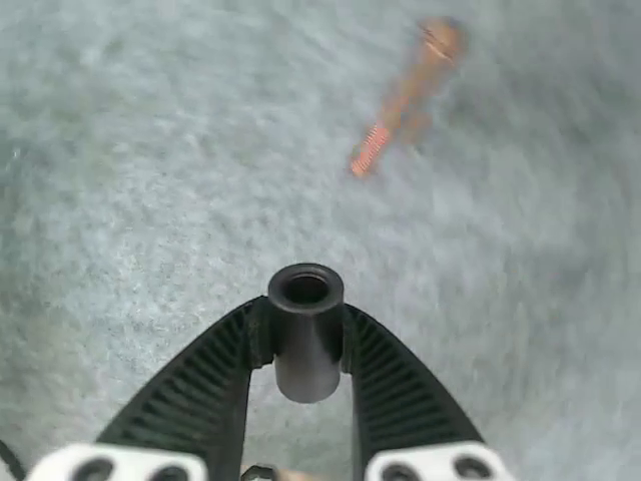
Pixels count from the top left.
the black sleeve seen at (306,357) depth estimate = 12 centimetres
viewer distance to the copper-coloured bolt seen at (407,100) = 21 centimetres
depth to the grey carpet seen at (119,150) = 22 centimetres
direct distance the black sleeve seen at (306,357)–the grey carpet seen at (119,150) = 16 centimetres
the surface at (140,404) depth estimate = 9 centimetres
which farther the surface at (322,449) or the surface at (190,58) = The surface at (322,449)
